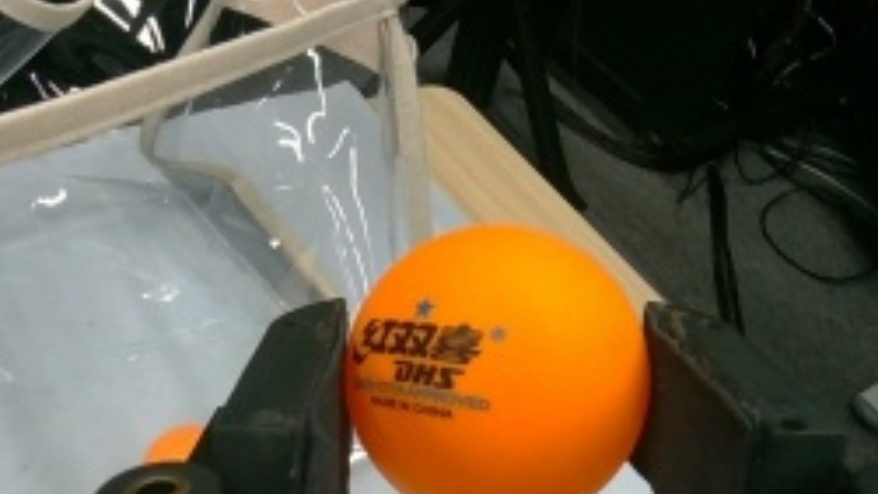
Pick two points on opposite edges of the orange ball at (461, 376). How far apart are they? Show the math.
Real size ≈ 3.6 cm
Edges: (348, 376), (648, 376)
Apparent size = 648 - 348 = 300 px
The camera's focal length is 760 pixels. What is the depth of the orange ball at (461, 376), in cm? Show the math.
Depth = focal length × real size / apparent size = 760 × 3.6 / 300 = 9.1 cm
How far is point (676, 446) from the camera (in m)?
0.086
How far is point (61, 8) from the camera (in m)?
0.278
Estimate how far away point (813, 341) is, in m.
1.393
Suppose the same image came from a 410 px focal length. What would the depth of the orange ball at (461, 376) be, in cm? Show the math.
Depth = focal length × real size / apparent size = 410 × 3.6 / 300 = 4.9 cm
